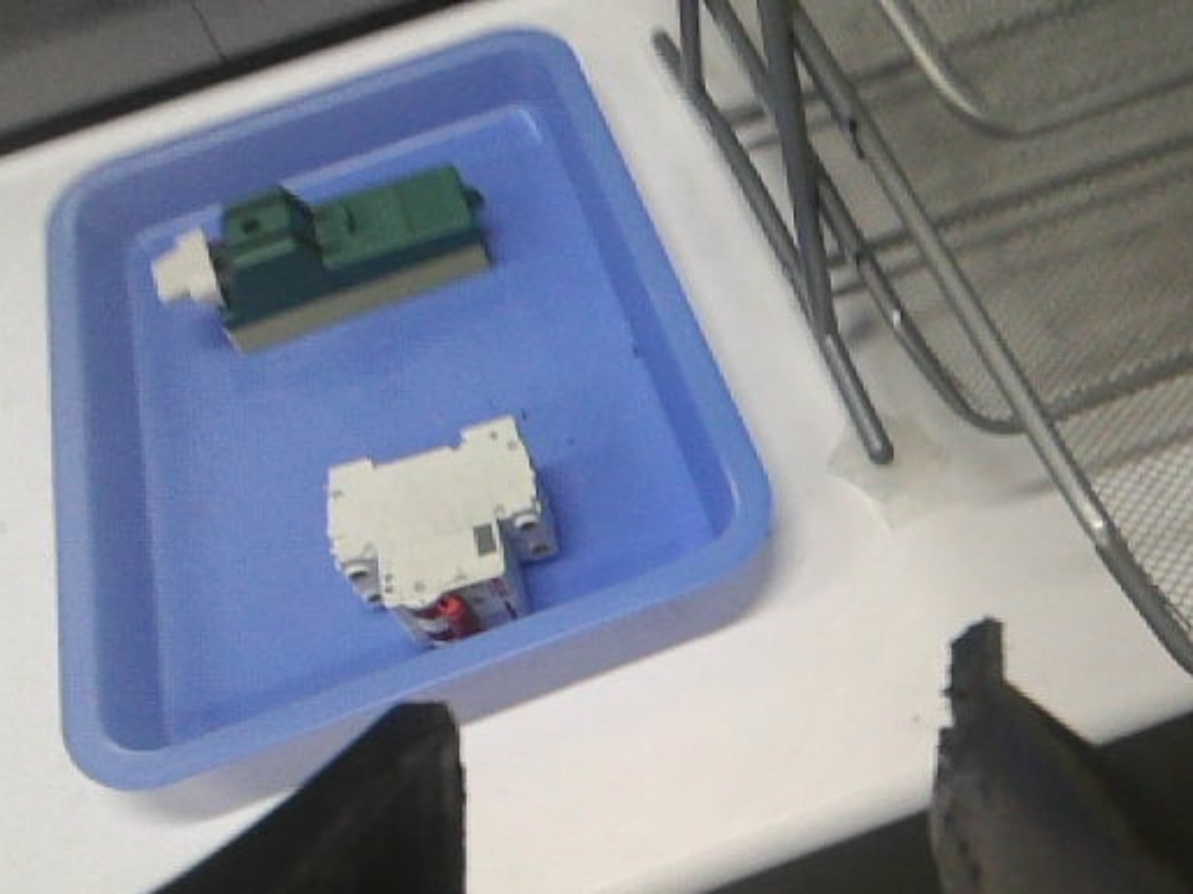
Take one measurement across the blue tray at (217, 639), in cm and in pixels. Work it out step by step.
Physical span: about 25.9 cm
Edge pixels: (58, 516), (688, 307)
Span in the image = sqrt((688 - 58)^2 + (516 - 307)^2) = 664 px
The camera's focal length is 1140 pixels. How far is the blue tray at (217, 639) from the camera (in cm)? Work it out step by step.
Distance = focal length * physical span / span in the image = 1140 * 25.9 / 664 = 44.5 cm
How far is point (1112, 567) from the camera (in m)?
0.281
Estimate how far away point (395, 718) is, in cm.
10.8
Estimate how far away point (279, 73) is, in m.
0.619
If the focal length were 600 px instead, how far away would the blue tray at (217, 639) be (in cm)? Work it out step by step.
Distance = focal length * physical span / span in the image = 600 * 25.9 / 664 = 23.4 cm
